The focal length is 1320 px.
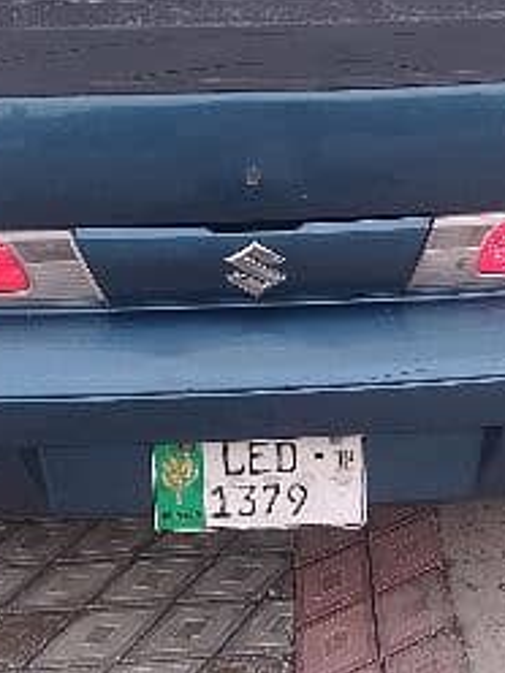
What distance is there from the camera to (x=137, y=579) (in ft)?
9.90

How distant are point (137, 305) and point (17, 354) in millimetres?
224

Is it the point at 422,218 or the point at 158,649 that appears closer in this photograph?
the point at 422,218

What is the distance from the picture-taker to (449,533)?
3.09 metres

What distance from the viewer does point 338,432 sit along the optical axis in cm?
232

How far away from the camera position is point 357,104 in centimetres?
220

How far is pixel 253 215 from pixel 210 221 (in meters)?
0.08

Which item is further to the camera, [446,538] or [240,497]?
[446,538]

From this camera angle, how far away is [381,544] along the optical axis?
10.1ft

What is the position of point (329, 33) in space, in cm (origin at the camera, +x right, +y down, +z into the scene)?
(13, -53, 228)

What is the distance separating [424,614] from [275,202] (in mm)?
1055

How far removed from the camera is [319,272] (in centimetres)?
230

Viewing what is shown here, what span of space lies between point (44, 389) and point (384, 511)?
115cm

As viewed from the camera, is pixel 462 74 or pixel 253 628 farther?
pixel 253 628

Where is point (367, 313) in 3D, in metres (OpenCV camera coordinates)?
(0.21, -0.04, 2.35)

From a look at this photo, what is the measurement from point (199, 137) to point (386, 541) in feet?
4.11

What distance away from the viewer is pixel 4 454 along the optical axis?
2.37m

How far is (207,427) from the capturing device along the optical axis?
2308 mm

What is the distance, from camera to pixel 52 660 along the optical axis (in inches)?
110

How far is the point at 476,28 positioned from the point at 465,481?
0.82 meters

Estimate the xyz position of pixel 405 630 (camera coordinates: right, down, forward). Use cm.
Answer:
(32, 61, 278)
